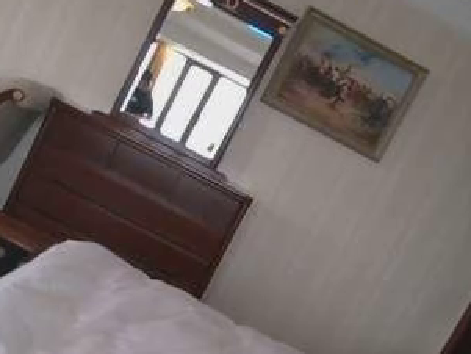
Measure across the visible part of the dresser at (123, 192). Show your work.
True size ≈ 115.1 cm
Edge pixels: (32, 149), (229, 242)
Apparent size = √((229 − 32)² + (242 − 149)²) = 218 px
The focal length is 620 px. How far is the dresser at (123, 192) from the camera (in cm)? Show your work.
Depth = focal length × true size / apparent size = 620 × 115.1 / 218 = 327.3 cm
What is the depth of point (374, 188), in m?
3.74
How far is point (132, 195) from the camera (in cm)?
328.3
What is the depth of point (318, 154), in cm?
370.7
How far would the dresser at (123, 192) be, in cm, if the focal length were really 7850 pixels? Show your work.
Depth = focal length × true size / apparent size = 7850 × 115.1 / 218 = 4144.7 cm
